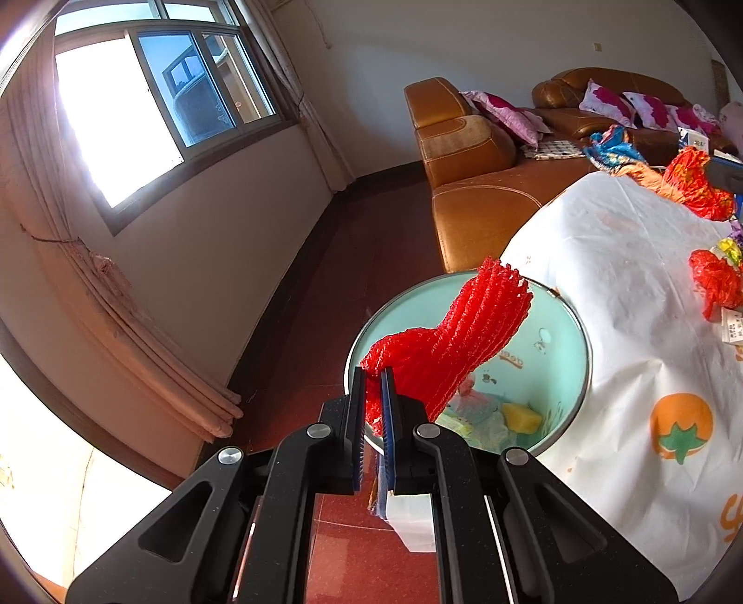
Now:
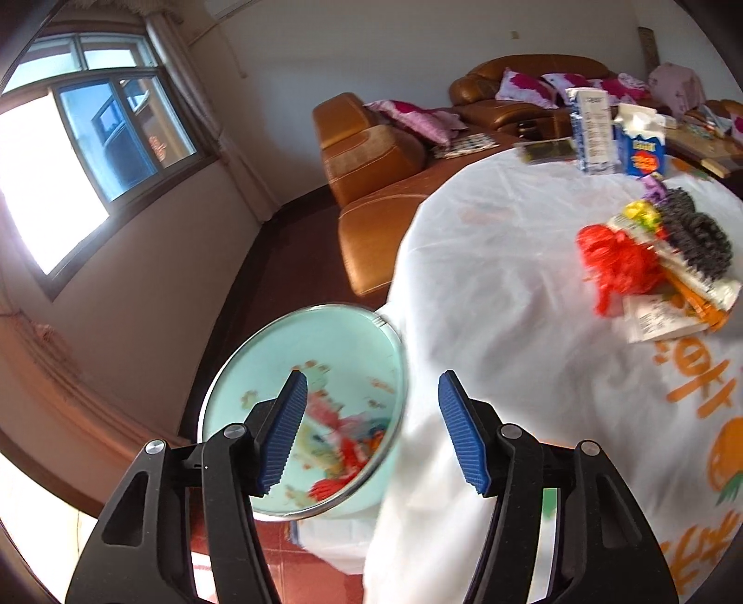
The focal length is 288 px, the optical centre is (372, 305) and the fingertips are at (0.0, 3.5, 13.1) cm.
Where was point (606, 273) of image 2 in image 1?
[712, 288]
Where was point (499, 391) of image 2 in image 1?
[665, 357]
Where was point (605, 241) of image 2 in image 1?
[714, 263]
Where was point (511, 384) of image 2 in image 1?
[670, 354]
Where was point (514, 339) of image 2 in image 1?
[663, 323]
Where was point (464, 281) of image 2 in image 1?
[620, 272]
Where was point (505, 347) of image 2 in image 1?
[660, 327]
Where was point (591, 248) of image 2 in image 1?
[705, 267]
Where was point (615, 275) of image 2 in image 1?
[718, 290]
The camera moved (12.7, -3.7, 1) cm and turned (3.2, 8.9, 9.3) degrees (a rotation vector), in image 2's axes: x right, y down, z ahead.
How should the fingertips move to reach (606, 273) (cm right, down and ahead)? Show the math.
In image 1: (712, 288)
Lens distortion: too large to triangulate
Depth by eye ≈ 15.2 cm
Right of the camera ≈ 16.5 cm
Down from the camera ≈ -2.2 cm
From the fingertips = (right, down, depth) - fingertips = (16.5, -2.2, 15.2) - (0.0, 3.5, 13.1) = (16.5, -5.7, 2.1) cm
Between the fingers? no
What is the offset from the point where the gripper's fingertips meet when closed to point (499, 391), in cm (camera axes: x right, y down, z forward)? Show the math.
In image 1: (665, 357)
Lens distortion: too large to triangulate
Depth by eye ≈ 14.2 cm
Right of the camera ≈ 7.0 cm
Down from the camera ≈ 4.7 cm
From the fingertips = (right, down, depth) - fingertips = (7.0, 4.7, 14.2) - (0.0, 3.5, 13.1) = (7.0, 1.2, 1.1) cm
Between the fingers? no
